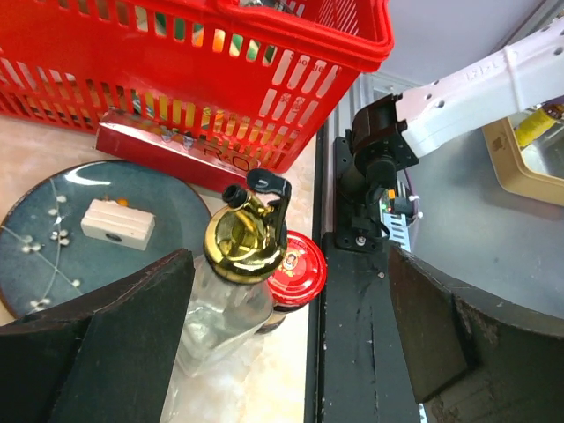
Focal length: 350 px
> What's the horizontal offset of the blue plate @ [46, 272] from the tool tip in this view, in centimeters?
left 24.2
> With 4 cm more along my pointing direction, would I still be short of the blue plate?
Yes
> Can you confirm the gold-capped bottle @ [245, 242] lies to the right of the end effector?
No
